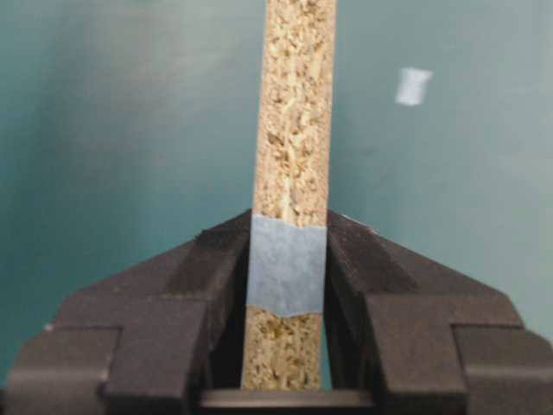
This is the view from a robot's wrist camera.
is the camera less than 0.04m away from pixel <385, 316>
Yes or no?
No
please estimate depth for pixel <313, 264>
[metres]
0.114m or so.
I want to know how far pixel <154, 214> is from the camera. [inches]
Around 9.3in.
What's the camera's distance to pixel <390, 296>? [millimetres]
The depth is 80mm.
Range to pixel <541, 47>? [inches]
10.7in or so.
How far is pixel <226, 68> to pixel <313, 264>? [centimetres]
The distance is about 16.4cm.
